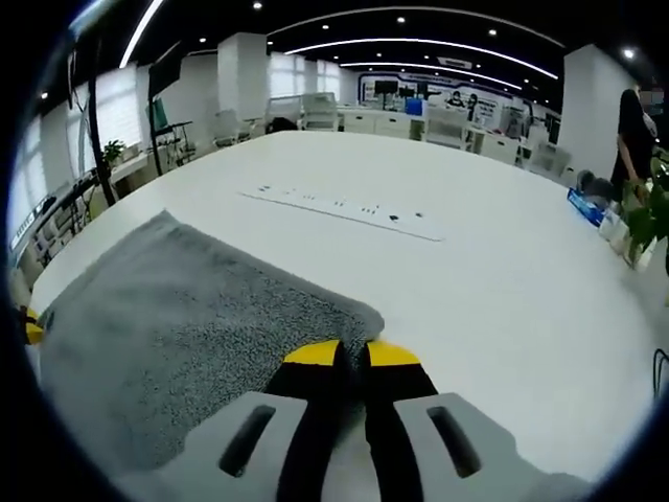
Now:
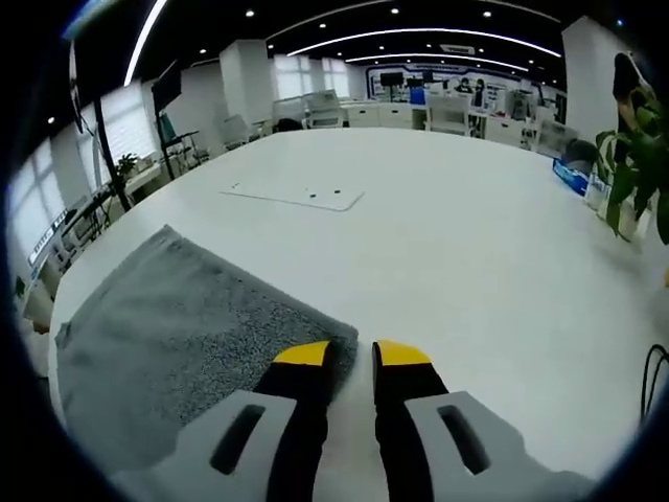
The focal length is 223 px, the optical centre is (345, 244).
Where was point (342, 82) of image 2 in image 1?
[334, 85]
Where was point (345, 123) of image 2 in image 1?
[340, 128]
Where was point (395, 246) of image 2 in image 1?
[505, 287]
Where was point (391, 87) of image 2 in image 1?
[385, 95]
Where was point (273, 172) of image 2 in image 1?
[306, 175]
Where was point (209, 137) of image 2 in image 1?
[198, 130]
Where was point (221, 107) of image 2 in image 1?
[212, 100]
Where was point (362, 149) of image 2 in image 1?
[399, 160]
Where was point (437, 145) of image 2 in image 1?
[469, 165]
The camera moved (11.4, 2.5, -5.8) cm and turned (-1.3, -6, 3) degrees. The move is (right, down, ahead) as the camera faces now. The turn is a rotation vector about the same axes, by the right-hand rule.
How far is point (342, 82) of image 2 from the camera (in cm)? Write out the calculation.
Same point in image 1: (334, 85)
Lens distortion: too large to triangulate
Depth ≈ 527.2 cm
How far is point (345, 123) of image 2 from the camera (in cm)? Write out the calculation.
Same point in image 1: (340, 128)
Lens distortion: too large to triangulate
Depth ≈ 251.7 cm
